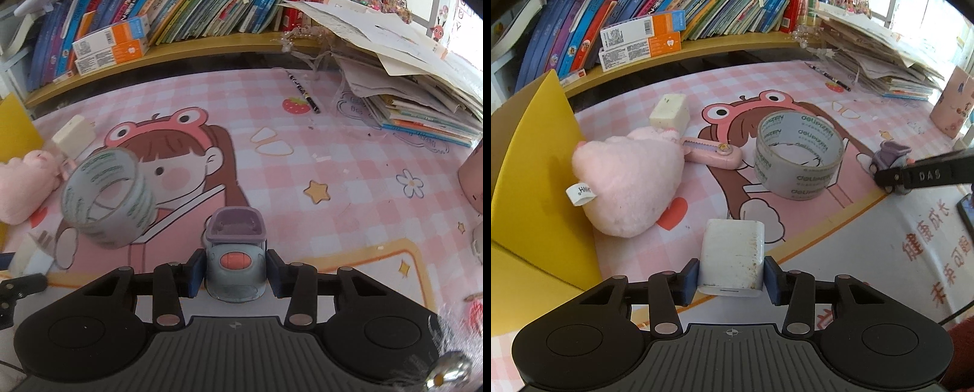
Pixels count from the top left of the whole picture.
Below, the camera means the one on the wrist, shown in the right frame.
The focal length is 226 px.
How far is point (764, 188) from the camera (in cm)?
21.2
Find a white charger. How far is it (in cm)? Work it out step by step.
Position in the image: (733, 257)
Edge pixels: (700, 256), (764, 260)
Size in pixels = sqrt((764 - 700)^2 + (260 - 256)^2) = 64 px
True size ≈ 4.0 cm
Depth = focal length * true size / size in pixels = 226 * 4.0 / 64 = 14.1 cm
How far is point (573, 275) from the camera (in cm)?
11.4
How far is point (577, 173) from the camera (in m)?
0.13
